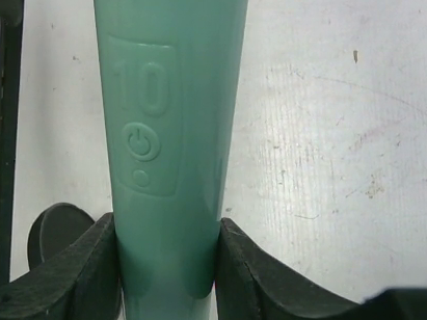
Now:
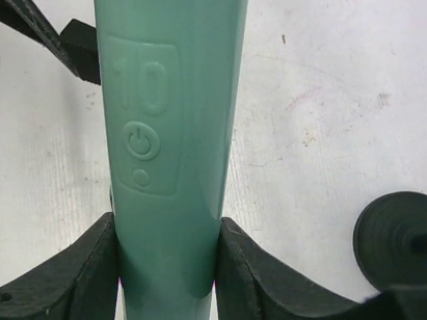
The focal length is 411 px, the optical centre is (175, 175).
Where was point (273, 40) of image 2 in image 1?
[342, 57]
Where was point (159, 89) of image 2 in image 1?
moved
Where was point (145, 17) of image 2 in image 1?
moved
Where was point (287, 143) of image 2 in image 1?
[346, 192]
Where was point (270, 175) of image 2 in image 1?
[321, 230]
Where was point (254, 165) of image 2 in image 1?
[302, 217]
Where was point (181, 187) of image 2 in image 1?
moved
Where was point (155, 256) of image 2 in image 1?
moved
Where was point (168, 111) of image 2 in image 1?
moved
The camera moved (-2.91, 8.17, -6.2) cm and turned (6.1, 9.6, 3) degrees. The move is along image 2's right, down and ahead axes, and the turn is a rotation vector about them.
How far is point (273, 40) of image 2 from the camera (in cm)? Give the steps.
Match in image 1: (342, 57)
Lens distortion: small
Corrected for the turn = (342, 57) rotated by (-6.1, -9.6, -3) degrees = (258, 102)
Parallax in y = 102 - 40 = 62 px
Pixels from centre = 102 - 175 = -73 px
Depth = (focal length * move down - pixels from centre * move ahead) / parallax = (411 * 8.17 - (-73) * (-6.2)) / 62 = (3357.87 - 452.6) / 62 = 2905.27 / 62 = 46.9 cm
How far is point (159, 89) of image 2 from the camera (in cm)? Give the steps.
Match in image 1: it moved, so can't triangulate
Depth by eye: about 8.8 cm
